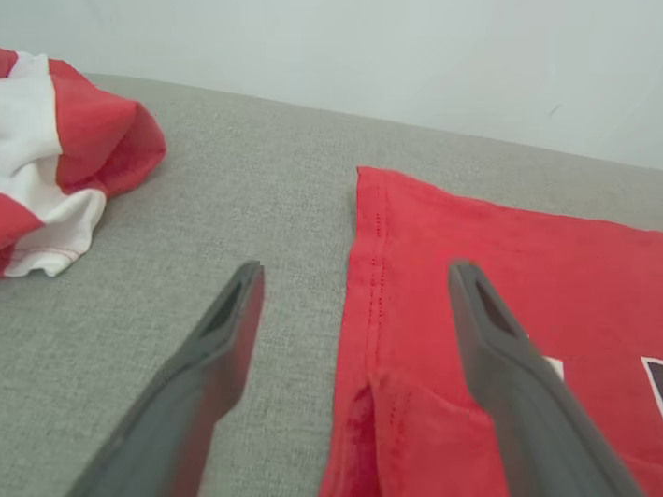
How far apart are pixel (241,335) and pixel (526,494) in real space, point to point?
Straight-line distance, pixel (241,335) to pixel (526,494): 5.6 cm.
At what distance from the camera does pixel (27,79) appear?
Along the camera's viewing axis, pixel (27,79) is 22.2 cm out.
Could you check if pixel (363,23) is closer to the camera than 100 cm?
Yep
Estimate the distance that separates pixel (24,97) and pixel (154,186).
Measured in 3D, the distance from pixel (24,97) to pixel (154,186) is 7.9 cm.
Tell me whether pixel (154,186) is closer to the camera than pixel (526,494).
Nope
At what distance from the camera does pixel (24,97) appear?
In this image, the depth of pixel (24,97) is roughly 21.1 cm.
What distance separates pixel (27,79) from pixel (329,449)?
The estimated distance from pixel (329,449) to pixel (27,79) is 22.1 cm.
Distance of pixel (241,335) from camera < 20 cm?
Yep
